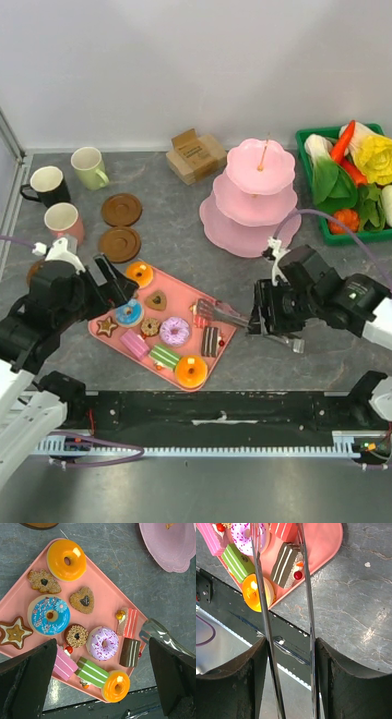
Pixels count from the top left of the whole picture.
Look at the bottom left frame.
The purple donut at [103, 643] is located 18.1 cm from the end effector's fingertips.
